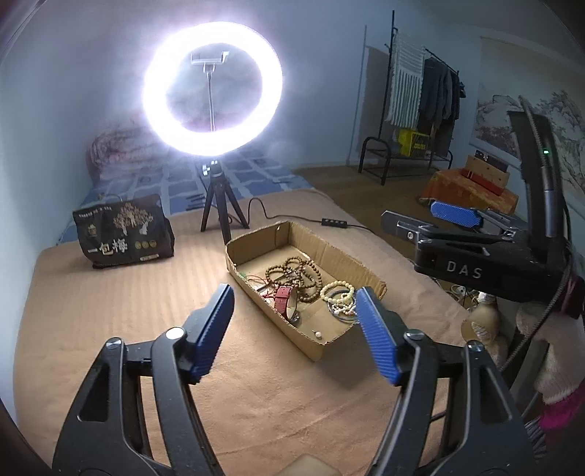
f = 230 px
Seen from the camera, which is farther off, the tan bedcover at <109, 311> or the surface at <440, 81>?

The surface at <440, 81>

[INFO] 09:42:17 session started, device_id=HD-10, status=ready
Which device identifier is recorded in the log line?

The recorded device identifier is HD-10.

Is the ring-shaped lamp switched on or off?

The ring-shaped lamp is switched on.

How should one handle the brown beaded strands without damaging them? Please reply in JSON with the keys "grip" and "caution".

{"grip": "Grasp several beads together gently and lift slowly.", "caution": "Avoid pulling hard, as the strands may be tangled with neighbouring items."}

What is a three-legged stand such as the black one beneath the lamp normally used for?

Holding a light or camera steady

